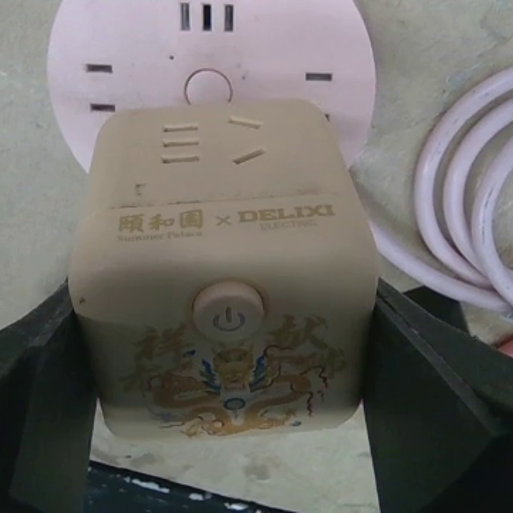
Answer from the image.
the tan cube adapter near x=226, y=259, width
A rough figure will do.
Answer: Something like 0.05 metres.
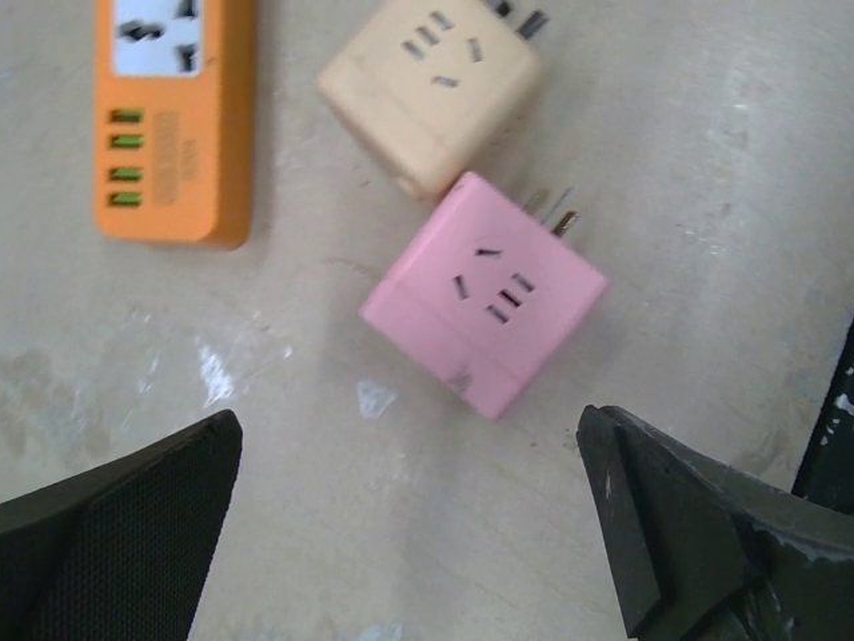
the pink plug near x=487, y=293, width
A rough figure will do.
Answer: Something like 0.06 metres.
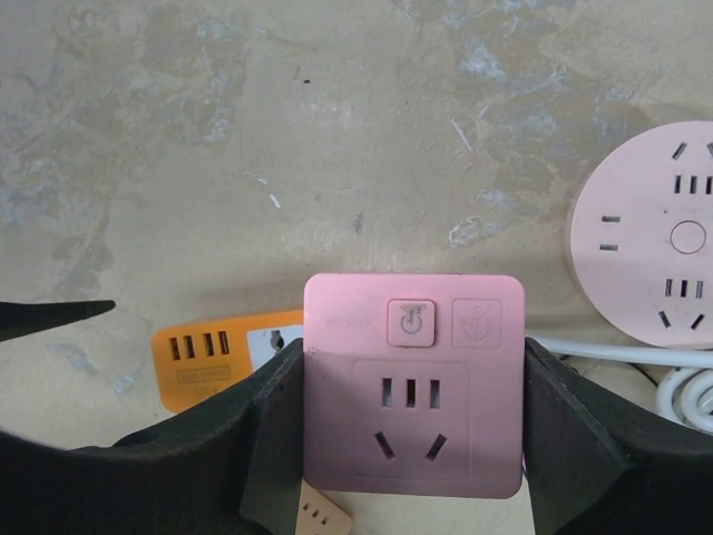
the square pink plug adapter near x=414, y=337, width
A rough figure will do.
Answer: Something like 0.06 metres.
